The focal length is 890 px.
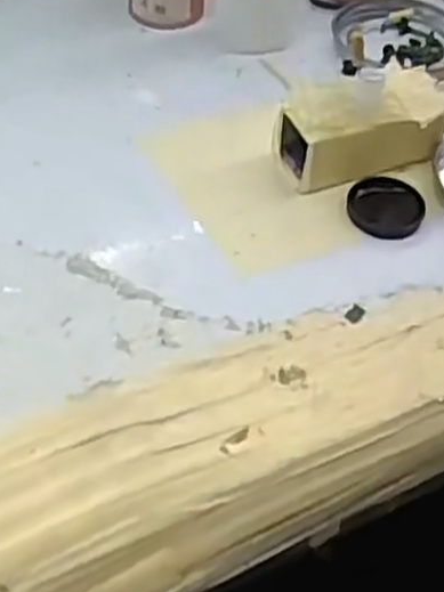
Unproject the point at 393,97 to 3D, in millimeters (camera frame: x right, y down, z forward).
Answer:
(82, -95, 418)

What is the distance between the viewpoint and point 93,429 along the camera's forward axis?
1.060 ft

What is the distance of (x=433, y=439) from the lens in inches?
13.67

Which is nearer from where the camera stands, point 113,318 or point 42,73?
point 113,318

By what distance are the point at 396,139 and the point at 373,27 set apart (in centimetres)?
13.9

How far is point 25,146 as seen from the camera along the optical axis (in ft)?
1.42

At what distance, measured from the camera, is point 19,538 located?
0.29m

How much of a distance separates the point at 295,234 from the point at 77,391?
0.13 metres

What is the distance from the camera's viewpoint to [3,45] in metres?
0.49

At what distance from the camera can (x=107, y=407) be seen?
33.4 cm

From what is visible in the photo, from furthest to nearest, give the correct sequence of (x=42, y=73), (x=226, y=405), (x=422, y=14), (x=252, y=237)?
(x=422, y=14)
(x=42, y=73)
(x=252, y=237)
(x=226, y=405)

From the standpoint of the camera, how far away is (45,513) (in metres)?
0.30

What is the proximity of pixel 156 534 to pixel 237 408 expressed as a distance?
0.188 feet

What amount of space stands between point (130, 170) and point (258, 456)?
6.56 inches

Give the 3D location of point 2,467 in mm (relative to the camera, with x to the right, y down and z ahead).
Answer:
(-74, 58, 311)

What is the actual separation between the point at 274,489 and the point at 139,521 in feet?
0.16

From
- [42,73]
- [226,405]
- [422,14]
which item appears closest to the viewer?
[226,405]

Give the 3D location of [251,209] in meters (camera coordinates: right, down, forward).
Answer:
(0.014, -0.040, 0.412)

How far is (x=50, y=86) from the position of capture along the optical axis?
471 millimetres

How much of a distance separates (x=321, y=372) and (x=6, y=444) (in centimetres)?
12.0

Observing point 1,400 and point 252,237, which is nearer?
point 1,400

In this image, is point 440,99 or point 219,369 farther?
point 440,99

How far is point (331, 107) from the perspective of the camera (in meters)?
0.41
